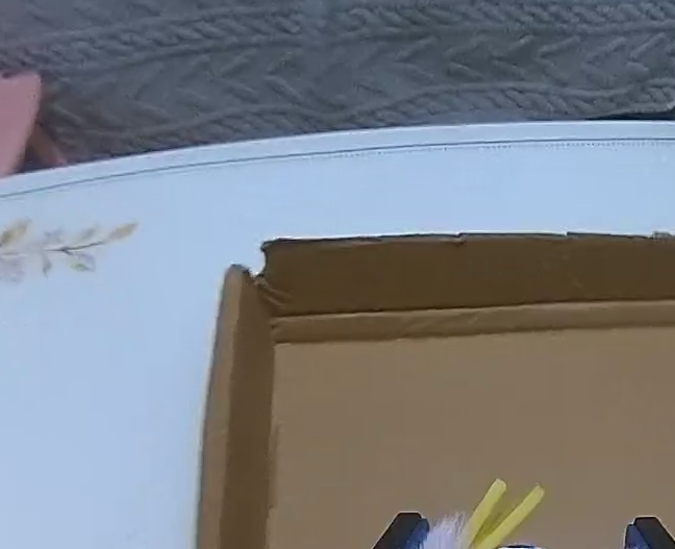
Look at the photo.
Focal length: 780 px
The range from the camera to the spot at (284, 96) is 39.9 in.
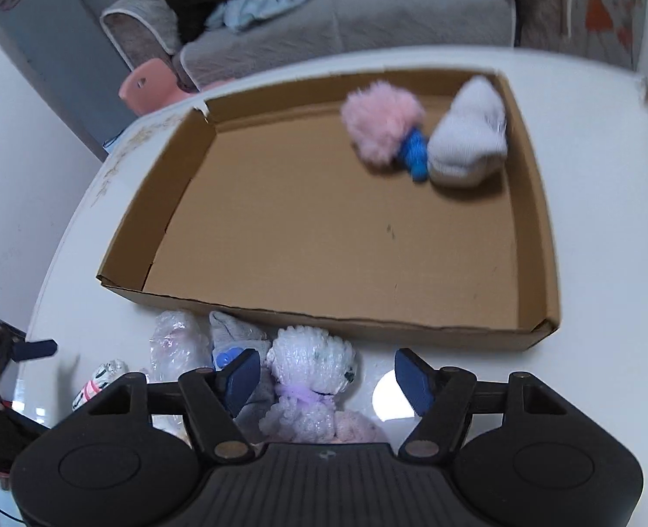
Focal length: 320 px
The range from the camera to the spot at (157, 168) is 10.4 in.
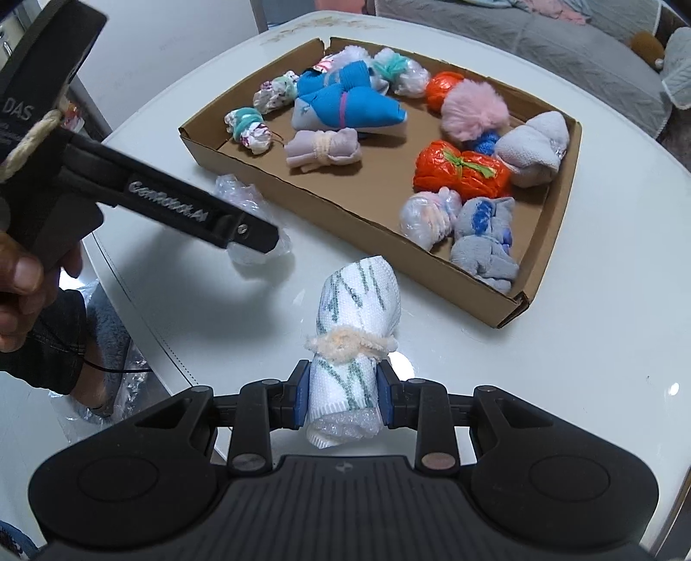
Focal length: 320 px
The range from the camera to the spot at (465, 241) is 6.8 in.
